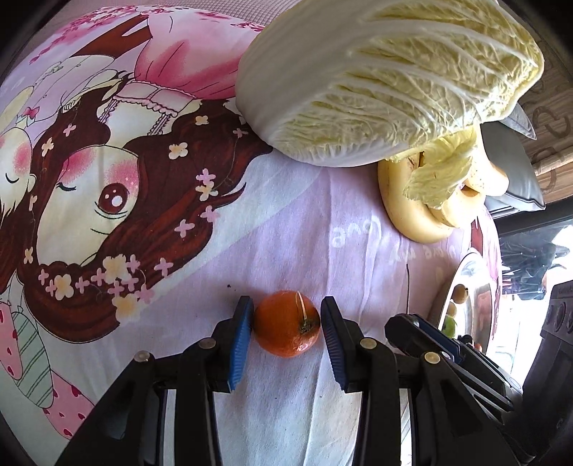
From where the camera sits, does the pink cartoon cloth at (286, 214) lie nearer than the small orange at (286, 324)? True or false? False
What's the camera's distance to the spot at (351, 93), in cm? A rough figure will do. The spot at (351, 93) sits about 7 centimeters away.
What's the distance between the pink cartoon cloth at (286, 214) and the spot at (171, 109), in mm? Around 113 millimeters.
